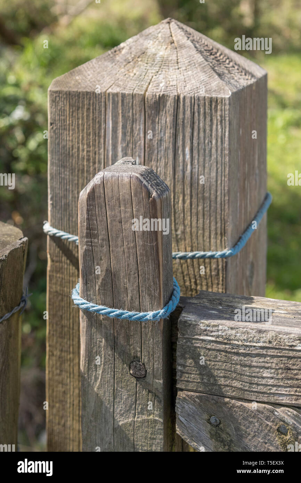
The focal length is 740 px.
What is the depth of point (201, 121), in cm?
68.5
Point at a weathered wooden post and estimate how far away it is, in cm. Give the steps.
Pixel: (183, 146)
Endpoints: (58, 448), (203, 36)
Apparent span = sqrt((203 - 58)**2 + (448 - 36)**2) = 437 px
Real span ~ 42.7 cm
Depth = focal length * real span / apparent span = 740 * 42.7 / 437 = 72.3 cm
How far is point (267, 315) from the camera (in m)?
0.615
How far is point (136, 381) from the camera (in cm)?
63.1
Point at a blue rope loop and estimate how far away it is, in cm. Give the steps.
Pixel: (188, 253)
Endpoints: (47, 234), (250, 236)
Apparent span = sqrt((250 - 47)**2 + (236 - 234)**2) = 203 px
Real span ~ 20.3 cm
Depth = focal length * real span / apparent span = 740 * 20.3 / 203 = 74.0 cm
